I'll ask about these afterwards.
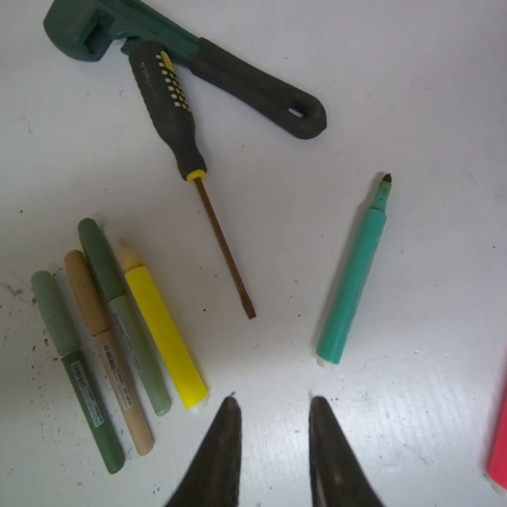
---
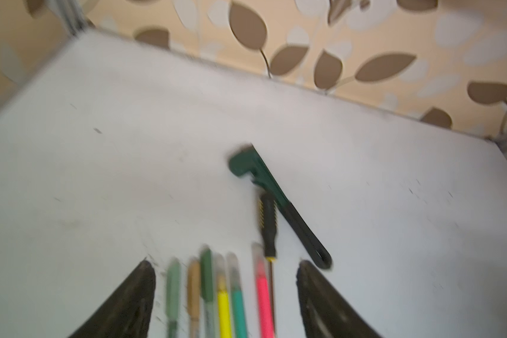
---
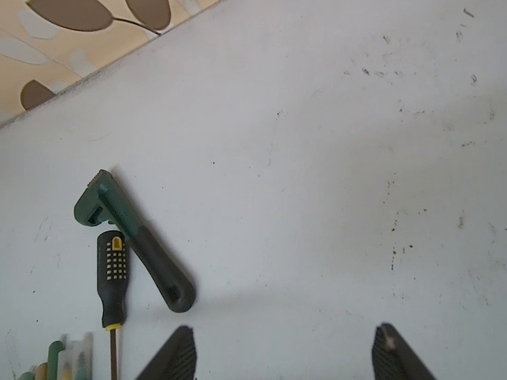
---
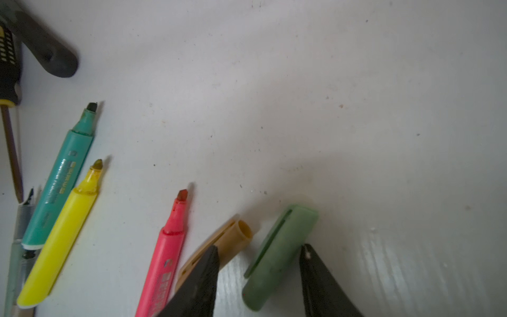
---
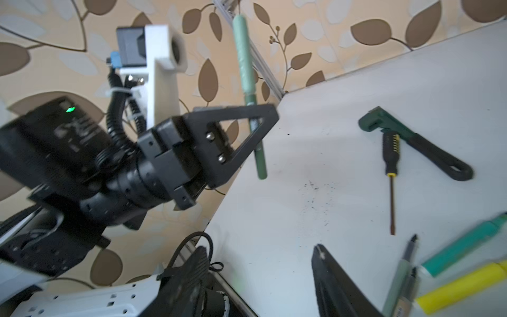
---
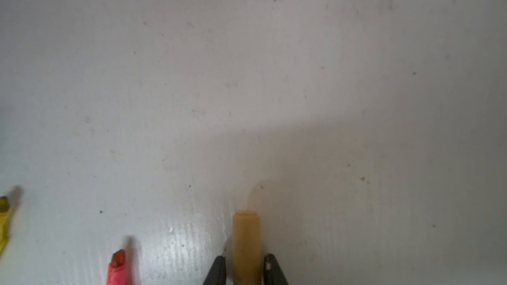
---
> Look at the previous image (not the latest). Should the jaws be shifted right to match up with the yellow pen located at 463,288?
yes
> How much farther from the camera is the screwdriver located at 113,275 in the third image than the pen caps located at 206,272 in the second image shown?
5.5 cm
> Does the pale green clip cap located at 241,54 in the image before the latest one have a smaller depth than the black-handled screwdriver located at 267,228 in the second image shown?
yes
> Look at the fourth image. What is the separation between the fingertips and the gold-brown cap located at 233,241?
1.5 cm
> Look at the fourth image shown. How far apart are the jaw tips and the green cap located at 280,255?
1.2 cm
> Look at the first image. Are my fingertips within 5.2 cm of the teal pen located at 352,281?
no
